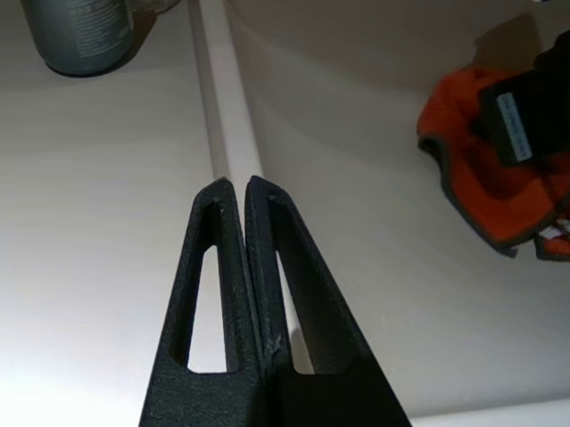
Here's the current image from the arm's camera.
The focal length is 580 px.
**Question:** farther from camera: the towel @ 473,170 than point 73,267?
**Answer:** Yes

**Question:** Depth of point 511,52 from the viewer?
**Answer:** From the lens, point 511,52 is about 19.3 inches away.

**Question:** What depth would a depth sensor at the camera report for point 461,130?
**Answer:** From the viewpoint of this photo, point 461,130 is 16.0 inches away.

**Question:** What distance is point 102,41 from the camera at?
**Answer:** The depth of point 102,41 is 16.2 inches.

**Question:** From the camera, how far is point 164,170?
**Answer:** Point 164,170 lies at roughly 14.3 inches from the camera.

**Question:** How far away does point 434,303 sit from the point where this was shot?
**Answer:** Point 434,303 sits 14.6 inches from the camera.

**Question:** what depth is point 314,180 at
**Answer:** From the lens, point 314,180 is about 15.9 inches away.

